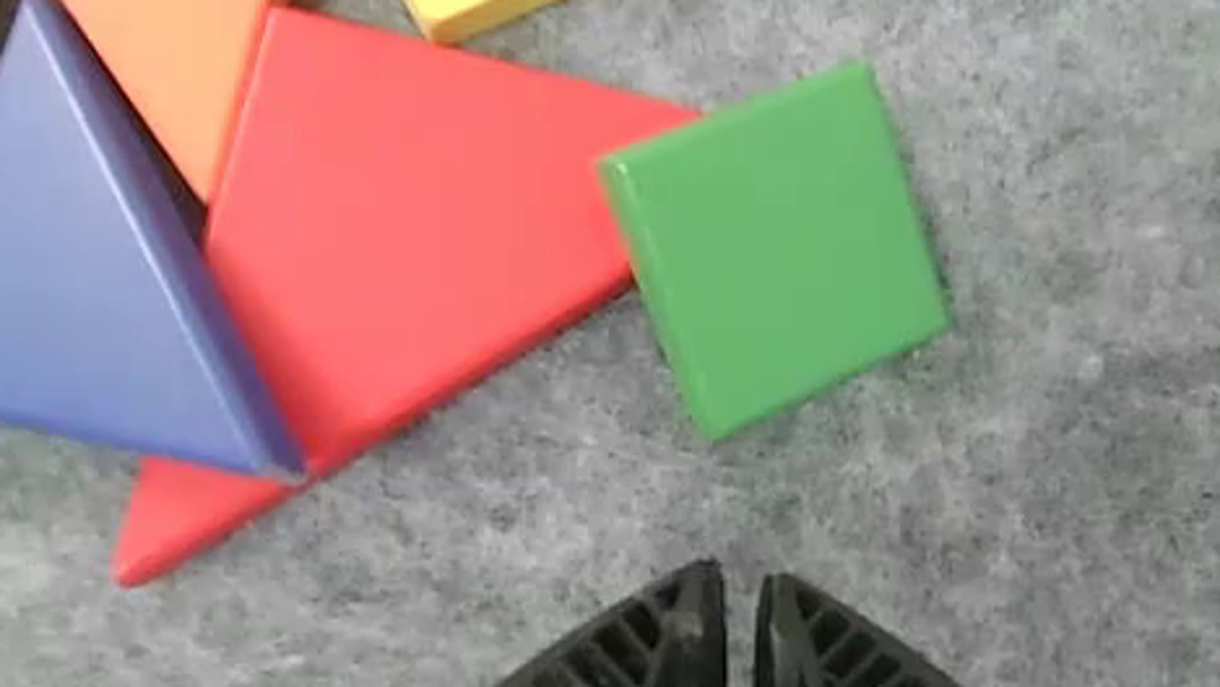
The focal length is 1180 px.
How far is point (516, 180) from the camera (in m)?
0.14
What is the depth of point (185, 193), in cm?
14.0
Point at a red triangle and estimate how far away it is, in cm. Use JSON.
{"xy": [409, 232], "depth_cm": 13.6}
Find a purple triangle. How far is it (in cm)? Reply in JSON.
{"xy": [94, 287], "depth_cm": 12.1}
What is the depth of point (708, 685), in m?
0.11
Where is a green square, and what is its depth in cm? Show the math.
Location: (776, 245)
Opposite edges: (728, 107), (832, 383)
Size in the image = √((832 − 728)² + (383 − 107)²) = 295 px
Real size ≈ 3.3 cm
Distance = focal length × real size / size in the image = 1180 × 3.3 / 295 = 13.2 cm
